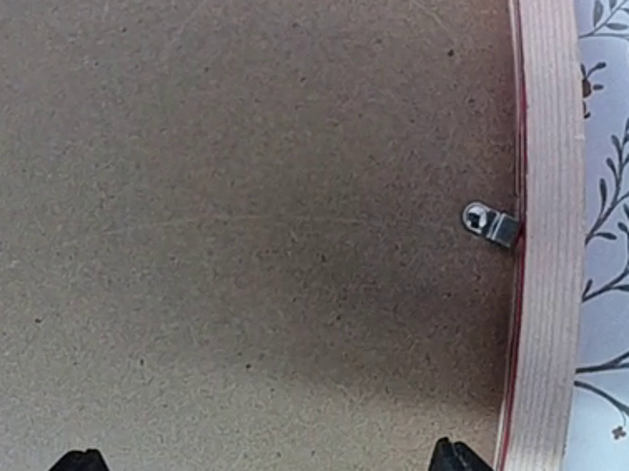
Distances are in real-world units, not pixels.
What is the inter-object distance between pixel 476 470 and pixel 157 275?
0.109 metres

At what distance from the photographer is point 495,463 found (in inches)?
5.65

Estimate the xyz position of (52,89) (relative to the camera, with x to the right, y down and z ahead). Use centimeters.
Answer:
(-8.8, -4.9, 17.3)

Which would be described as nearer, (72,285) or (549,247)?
(549,247)

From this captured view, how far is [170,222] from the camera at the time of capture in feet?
0.532

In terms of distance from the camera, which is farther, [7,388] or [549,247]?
[7,388]

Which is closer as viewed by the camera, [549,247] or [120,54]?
[549,247]

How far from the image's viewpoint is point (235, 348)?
6.17 inches

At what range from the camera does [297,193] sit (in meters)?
0.157

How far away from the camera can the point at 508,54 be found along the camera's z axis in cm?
14.8

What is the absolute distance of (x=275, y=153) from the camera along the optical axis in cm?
15.8

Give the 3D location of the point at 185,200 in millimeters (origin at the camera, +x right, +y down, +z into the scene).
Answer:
(-37, -10, 162)

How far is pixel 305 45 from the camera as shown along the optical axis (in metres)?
0.159

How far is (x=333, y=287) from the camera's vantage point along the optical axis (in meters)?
0.154

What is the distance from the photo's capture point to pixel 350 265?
0.153 metres

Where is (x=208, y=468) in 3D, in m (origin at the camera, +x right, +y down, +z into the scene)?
(-0.030, 0.069, 0.155)

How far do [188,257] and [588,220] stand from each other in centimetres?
11.6

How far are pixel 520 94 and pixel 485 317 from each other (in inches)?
2.40

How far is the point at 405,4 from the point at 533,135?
0.053 metres

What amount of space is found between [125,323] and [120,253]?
21 millimetres

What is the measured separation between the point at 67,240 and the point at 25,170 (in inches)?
1.19
